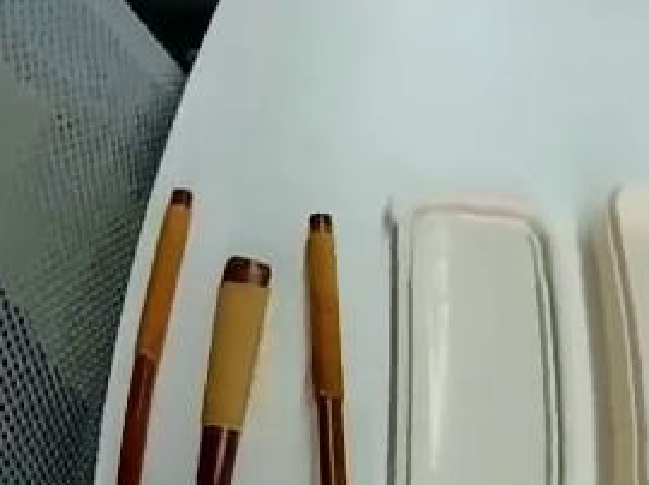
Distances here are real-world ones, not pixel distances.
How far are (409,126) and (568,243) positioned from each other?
7.7 centimetres

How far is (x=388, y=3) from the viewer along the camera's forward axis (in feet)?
0.790

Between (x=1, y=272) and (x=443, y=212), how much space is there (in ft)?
0.493

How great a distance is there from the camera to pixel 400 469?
13.9 cm

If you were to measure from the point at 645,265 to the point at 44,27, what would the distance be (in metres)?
0.235

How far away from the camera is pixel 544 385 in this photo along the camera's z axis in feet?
0.496

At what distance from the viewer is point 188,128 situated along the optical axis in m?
0.199

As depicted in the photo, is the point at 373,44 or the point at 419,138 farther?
the point at 373,44

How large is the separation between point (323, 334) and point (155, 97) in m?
0.128

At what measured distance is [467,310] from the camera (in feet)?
0.535

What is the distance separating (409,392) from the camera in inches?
5.94

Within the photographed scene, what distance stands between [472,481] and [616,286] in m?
0.087

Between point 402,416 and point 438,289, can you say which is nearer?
point 402,416

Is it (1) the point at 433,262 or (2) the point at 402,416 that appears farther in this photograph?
(1) the point at 433,262

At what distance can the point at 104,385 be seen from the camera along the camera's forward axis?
0.168m

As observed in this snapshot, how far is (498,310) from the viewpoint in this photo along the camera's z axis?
16.3 centimetres

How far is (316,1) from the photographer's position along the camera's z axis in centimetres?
24.1

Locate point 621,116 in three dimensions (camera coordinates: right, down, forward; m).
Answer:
(0.141, -0.065, 0.211)

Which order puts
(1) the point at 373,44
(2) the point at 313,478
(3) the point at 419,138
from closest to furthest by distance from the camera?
1. (2) the point at 313,478
2. (3) the point at 419,138
3. (1) the point at 373,44

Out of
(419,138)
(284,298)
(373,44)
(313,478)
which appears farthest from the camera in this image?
(373,44)

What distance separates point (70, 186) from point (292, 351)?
0.097m

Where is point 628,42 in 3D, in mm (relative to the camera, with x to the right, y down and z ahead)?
(174, -123, 242)

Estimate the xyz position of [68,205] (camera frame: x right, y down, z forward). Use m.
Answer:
(-0.089, -0.015, 0.162)
